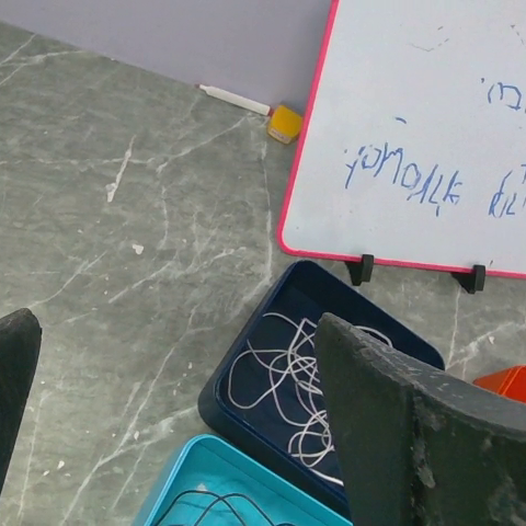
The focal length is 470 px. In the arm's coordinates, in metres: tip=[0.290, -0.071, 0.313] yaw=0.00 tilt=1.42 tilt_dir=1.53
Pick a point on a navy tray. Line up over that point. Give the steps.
Navy tray: pixel (310, 293)
Going straight down, the gripper lands at: (89, 458)
Gap right in the picture: about 0.217 m
Gap up in the picture: about 0.177 m
Picture right, in the arm's axes = (cos(yaw), sin(yaw)) = (cos(0.00), sin(0.00)) = (1.000, 0.000)
Picture up, in the arm's axes = (-sin(yaw), cos(yaw)) = (0.000, 1.000)
Move = gap right * picture right + gap up * picture up = 0.217 * (1.000, 0.000) + 0.177 * (0.000, 1.000) = (0.217, 0.177) m
New position = tip + move = (0.290, -0.071) + (0.217, 0.177) = (0.507, 0.106) m
Distance to move = sqrt(0.217^2 + 0.177^2) = 0.280 m
Lined up before moving (within 0.02 m)? 0.280 >= 0.02, so no
